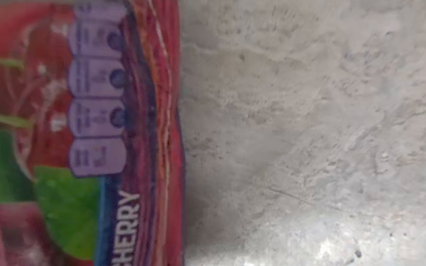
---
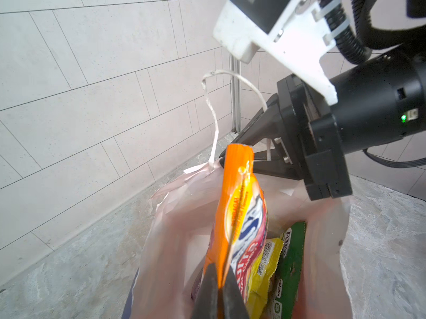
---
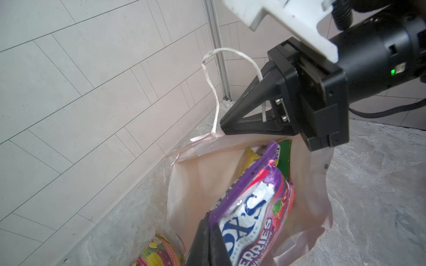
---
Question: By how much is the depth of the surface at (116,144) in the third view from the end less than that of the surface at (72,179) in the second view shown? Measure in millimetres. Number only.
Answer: 401

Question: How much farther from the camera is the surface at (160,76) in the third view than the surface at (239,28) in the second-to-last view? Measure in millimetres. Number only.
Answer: 449

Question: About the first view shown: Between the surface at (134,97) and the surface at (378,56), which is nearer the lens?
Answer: surface at (134,97)

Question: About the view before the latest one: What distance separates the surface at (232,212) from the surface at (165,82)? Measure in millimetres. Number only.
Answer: 588

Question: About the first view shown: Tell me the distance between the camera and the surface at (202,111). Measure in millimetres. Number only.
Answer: 114

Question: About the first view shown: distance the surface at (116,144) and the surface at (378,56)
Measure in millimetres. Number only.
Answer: 83

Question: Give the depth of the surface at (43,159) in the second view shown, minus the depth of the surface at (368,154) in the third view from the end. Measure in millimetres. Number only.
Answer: 316

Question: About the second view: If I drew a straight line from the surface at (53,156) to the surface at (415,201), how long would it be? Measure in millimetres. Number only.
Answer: 942

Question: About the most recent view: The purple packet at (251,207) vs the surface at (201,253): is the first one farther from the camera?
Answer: Yes.

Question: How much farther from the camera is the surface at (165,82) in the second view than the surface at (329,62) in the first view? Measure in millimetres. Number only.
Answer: 482

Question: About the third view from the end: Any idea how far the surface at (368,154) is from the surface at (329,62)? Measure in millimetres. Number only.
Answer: 33

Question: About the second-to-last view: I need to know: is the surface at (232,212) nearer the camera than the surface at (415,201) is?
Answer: Yes.

